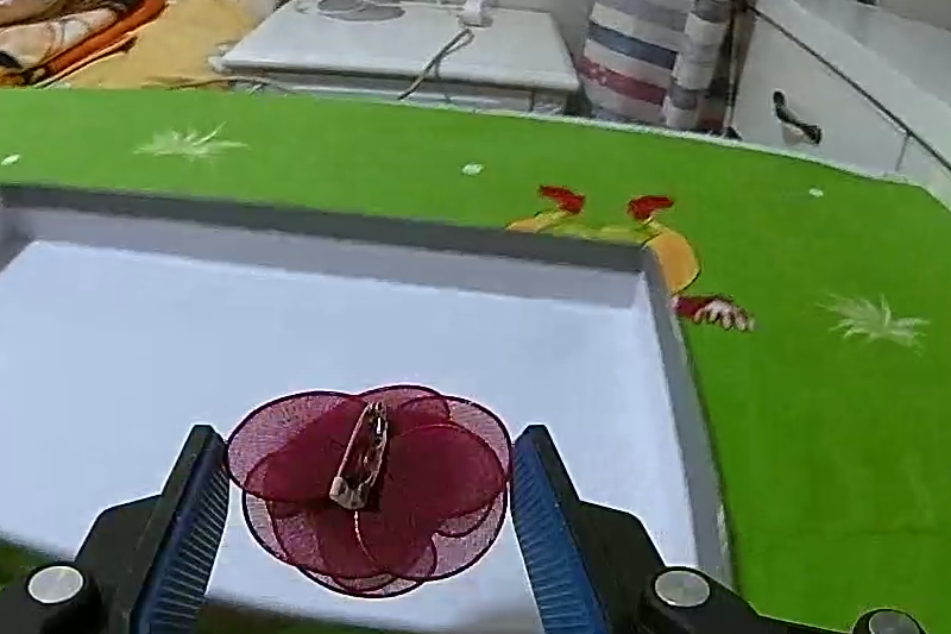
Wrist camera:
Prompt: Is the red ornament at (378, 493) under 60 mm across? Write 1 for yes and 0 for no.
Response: 1

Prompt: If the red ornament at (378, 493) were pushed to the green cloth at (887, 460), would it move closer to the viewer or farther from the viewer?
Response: Farther

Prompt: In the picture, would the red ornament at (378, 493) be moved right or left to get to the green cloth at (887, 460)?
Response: Right

